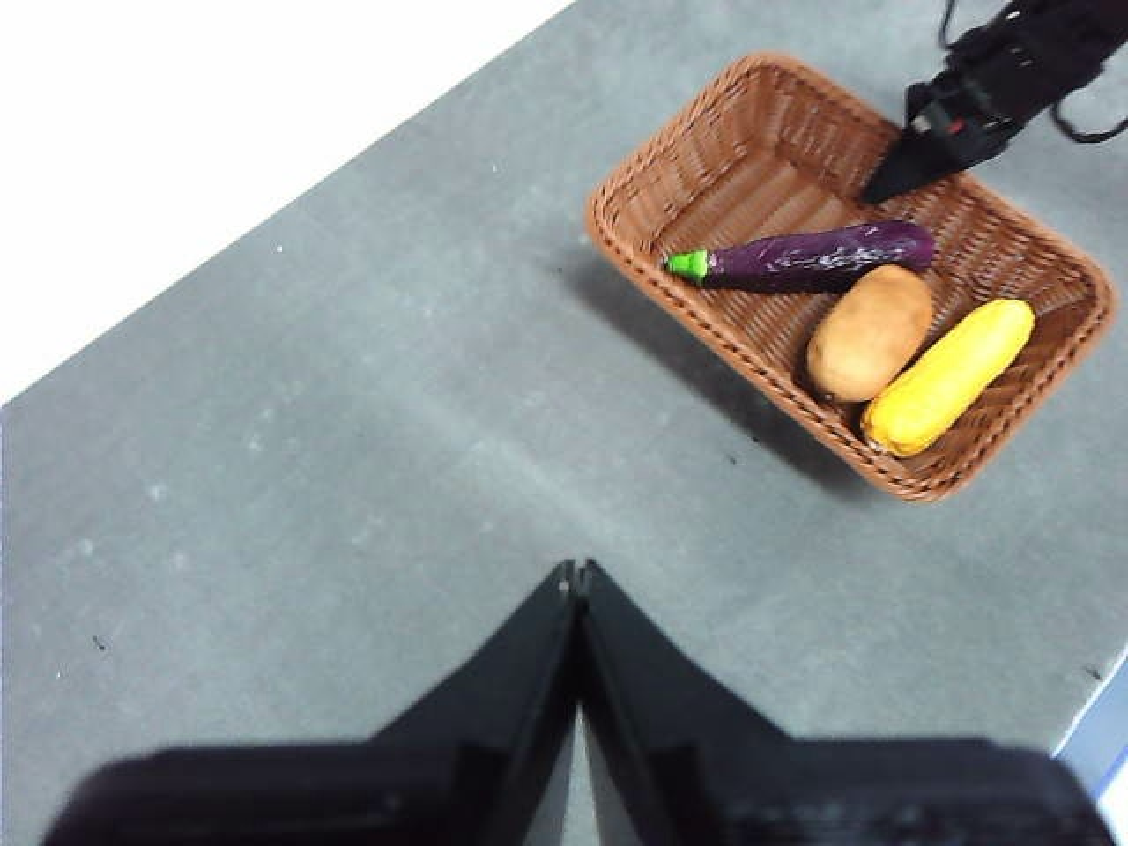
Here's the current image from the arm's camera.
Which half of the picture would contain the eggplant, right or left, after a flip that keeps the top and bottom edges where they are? left
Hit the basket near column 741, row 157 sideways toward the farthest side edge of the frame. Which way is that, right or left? left
